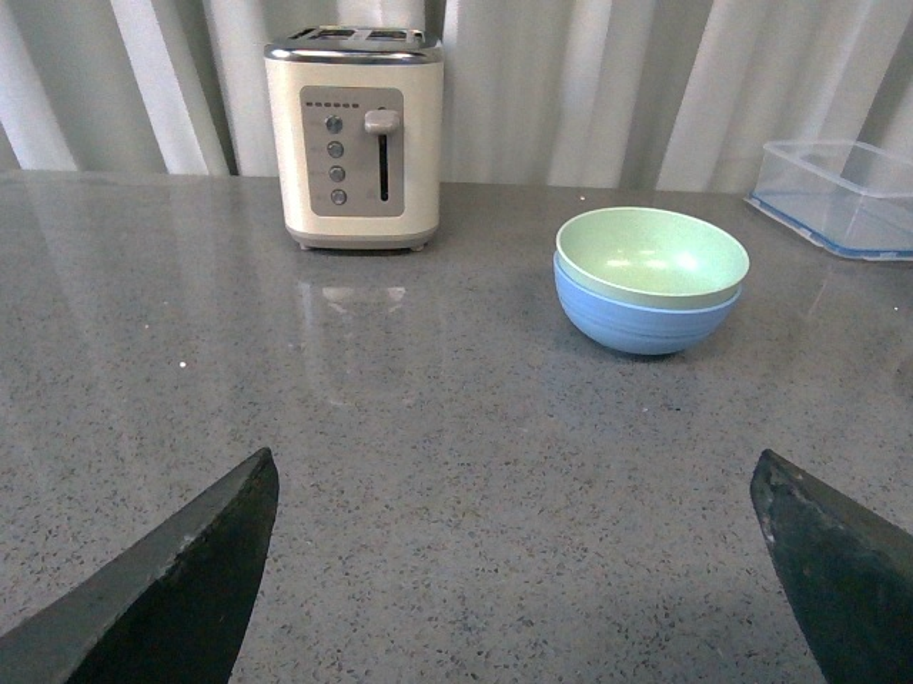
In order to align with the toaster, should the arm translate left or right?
left
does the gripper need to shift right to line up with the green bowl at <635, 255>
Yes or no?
yes
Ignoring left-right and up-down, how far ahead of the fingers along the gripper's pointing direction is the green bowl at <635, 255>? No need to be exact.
15 in
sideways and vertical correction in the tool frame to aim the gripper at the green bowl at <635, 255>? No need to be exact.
right: 6 in, then down: 4 in
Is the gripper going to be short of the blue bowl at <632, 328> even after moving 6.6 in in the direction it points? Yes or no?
yes
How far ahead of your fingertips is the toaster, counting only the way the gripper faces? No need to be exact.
17 in
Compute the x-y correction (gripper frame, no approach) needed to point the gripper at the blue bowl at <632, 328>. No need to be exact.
right: 4 in, then down: 4 in
